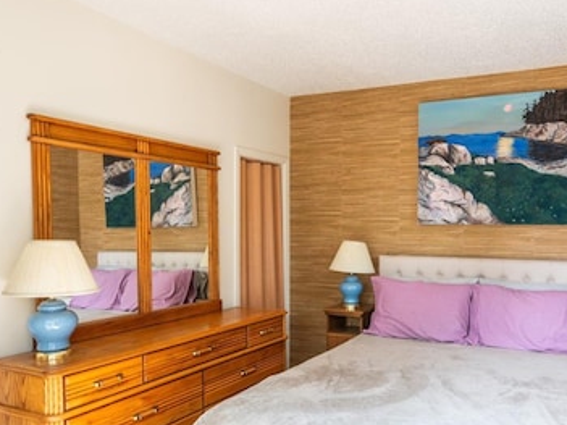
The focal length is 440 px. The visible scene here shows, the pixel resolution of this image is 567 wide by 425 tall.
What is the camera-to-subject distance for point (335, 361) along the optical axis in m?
2.63

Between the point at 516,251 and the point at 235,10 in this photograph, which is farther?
the point at 516,251

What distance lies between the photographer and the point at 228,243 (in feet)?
12.4

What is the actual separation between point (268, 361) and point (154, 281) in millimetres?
984

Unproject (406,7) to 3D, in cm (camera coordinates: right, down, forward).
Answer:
(71, -117, 248)

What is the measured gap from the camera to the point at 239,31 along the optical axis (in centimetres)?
303

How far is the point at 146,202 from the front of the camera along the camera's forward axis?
318 cm

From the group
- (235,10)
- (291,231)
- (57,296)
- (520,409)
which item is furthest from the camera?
(291,231)

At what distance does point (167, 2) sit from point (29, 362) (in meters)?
1.98

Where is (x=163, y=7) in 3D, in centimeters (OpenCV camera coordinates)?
(-64, -116, 278)

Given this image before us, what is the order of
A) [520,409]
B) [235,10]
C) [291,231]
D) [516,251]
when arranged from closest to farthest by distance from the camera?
[520,409]
[235,10]
[516,251]
[291,231]

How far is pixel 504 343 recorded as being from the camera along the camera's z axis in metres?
2.74

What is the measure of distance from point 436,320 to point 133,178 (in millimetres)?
2250

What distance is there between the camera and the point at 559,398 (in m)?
1.84

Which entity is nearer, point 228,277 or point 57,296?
point 57,296

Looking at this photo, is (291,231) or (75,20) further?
(291,231)

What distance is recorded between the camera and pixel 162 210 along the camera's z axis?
3284 mm

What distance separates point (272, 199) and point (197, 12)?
1.83 m

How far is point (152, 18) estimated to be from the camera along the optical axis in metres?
2.96

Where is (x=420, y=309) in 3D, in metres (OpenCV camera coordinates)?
(1.01, 0.71, 3.10)

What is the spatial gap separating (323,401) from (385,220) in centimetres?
218

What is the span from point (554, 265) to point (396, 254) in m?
1.31

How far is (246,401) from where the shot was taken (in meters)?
2.10
